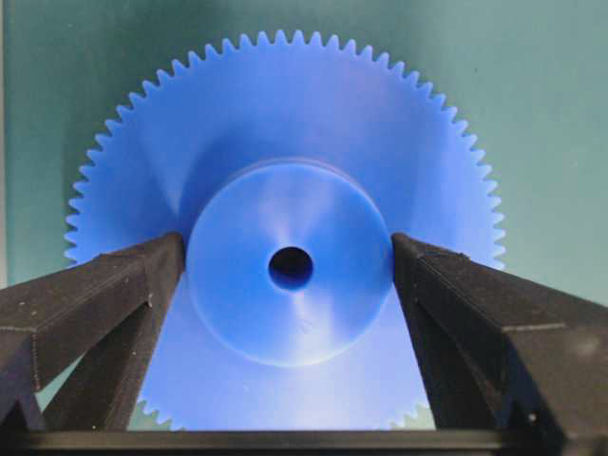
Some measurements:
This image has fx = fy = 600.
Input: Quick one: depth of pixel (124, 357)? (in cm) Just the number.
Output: 13.6
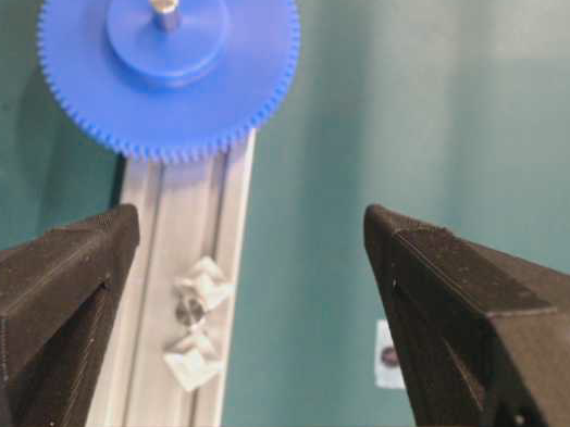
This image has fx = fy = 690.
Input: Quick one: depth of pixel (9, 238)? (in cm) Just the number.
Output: 32.4
